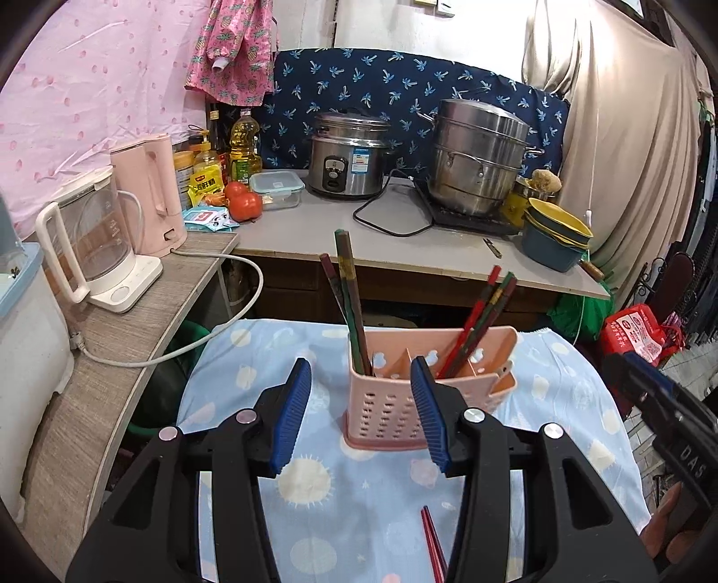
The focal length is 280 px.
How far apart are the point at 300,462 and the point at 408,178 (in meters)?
1.083

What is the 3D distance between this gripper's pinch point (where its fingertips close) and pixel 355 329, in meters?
0.114

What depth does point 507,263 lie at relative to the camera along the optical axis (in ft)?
2.118

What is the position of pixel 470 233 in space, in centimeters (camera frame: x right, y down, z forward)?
(32.3, -16.8, 74.8)

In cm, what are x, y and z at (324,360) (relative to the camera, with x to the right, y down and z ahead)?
(-4.8, 9.6, 37.3)

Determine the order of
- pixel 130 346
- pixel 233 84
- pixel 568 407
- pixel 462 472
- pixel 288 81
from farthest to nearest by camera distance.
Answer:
1. pixel 288 81
2. pixel 233 84
3. pixel 568 407
4. pixel 130 346
5. pixel 462 472

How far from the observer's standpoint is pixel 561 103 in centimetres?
71.1

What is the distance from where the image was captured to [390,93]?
0.816 metres

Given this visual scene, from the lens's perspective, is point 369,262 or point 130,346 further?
point 369,262

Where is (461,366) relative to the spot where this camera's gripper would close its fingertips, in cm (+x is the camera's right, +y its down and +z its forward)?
(11.0, 4.6, 14.5)

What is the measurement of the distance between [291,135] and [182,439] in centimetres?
114.1

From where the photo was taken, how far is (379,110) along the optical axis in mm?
863

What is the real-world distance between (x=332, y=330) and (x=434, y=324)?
0.756 metres

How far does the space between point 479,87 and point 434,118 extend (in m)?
0.362

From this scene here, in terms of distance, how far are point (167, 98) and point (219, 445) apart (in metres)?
1.023

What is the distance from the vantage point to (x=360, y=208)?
772 millimetres

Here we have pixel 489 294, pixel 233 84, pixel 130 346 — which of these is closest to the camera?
pixel 489 294

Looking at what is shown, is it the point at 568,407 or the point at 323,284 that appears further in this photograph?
the point at 323,284

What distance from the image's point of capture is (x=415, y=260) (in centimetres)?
59.2

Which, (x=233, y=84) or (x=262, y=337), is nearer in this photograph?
(x=262, y=337)

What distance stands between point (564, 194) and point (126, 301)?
1356 millimetres

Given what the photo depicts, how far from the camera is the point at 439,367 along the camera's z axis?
300 millimetres

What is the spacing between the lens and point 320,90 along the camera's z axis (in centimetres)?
81.9

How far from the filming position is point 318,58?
2.398 feet

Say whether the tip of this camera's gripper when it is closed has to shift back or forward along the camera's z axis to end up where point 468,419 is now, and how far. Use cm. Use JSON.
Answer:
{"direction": "back", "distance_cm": 5.7}

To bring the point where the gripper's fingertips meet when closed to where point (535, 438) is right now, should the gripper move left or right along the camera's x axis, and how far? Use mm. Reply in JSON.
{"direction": "right", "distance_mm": 57}

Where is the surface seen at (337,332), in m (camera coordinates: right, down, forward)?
(-0.034, 0.063, 0.420)
